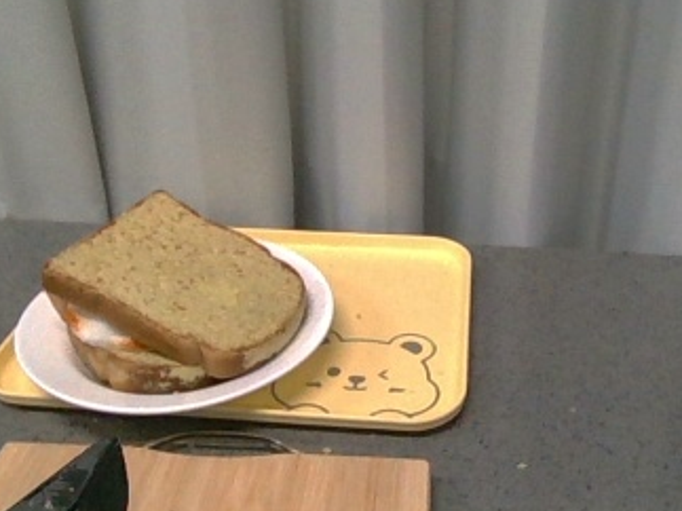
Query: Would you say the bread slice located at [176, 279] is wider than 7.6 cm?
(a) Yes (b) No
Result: (a)
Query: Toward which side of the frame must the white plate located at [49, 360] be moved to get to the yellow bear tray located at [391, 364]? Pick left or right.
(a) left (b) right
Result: (b)
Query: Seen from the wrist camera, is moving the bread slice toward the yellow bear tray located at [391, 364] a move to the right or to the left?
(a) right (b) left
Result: (a)
